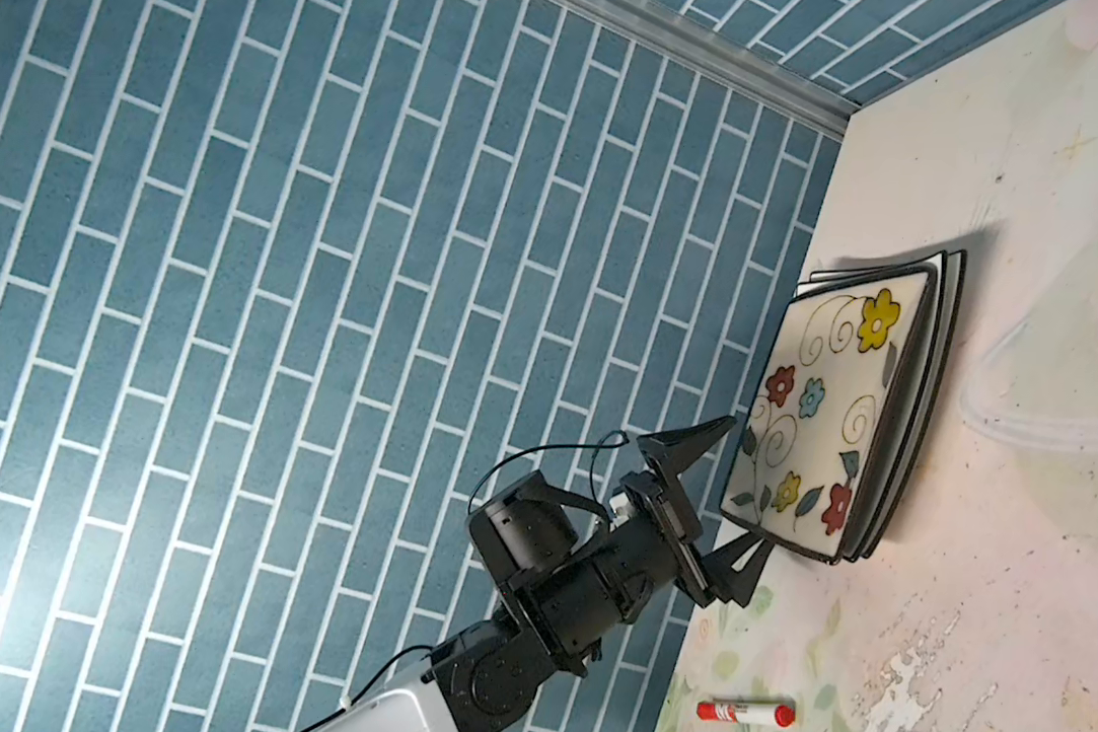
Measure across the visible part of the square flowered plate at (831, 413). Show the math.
Physical size ~ 21.7 cm
Edges: (785, 545), (884, 268)
Size in pixels = sqrt((884 - 785)**2 + (545 - 268)**2) = 294 px
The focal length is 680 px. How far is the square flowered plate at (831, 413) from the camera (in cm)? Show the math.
Distance from the camera = focal length * physical size / size in pixels = 680 * 21.7 / 294 = 50.2 cm
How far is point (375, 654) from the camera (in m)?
0.751
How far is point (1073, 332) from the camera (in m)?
0.405
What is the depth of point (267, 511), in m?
0.715
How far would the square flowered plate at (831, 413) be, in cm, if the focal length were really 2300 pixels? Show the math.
Distance from the camera = focal length * physical size / size in pixels = 2300 * 21.7 / 294 = 169.8 cm
